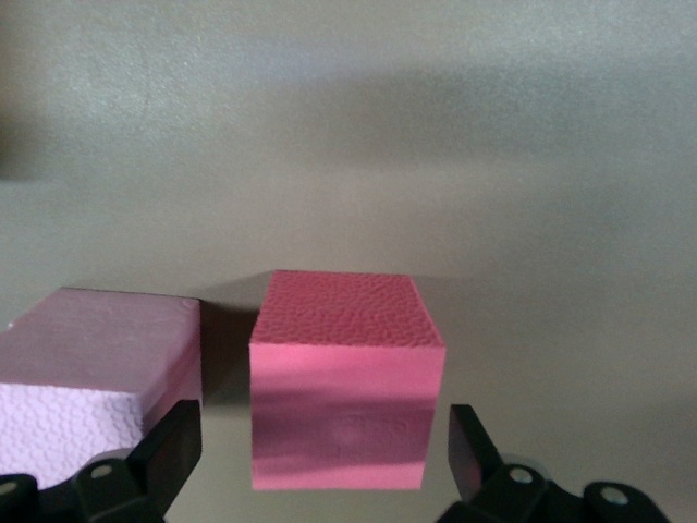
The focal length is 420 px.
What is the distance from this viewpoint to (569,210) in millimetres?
178

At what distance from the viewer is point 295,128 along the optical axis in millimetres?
160

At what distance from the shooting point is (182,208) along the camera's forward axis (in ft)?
0.553

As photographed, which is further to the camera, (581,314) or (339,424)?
(581,314)

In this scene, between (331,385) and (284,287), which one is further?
(284,287)

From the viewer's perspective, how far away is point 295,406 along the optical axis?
134mm

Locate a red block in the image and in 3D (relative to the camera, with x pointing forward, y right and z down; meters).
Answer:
(347, 403), at (0.134, -0.001, 0.044)

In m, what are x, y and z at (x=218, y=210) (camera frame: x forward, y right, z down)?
(0.170, -0.054, -0.022)

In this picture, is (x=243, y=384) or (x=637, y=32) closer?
(x=637, y=32)

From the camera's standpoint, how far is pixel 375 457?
5.62 inches

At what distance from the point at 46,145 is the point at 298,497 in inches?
8.09

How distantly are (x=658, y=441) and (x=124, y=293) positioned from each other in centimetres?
28.3

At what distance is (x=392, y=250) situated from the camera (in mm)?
180

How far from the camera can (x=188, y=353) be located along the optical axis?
17.0 cm

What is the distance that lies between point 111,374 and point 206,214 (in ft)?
0.226

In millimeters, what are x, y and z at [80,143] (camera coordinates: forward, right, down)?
(157, -102, -46)

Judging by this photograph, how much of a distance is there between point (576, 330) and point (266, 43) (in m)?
0.183

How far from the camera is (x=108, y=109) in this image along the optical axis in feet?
0.504

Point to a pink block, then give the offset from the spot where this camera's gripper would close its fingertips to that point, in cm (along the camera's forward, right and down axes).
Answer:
[98,369], offset (-3.0, -7.1, -2.9)
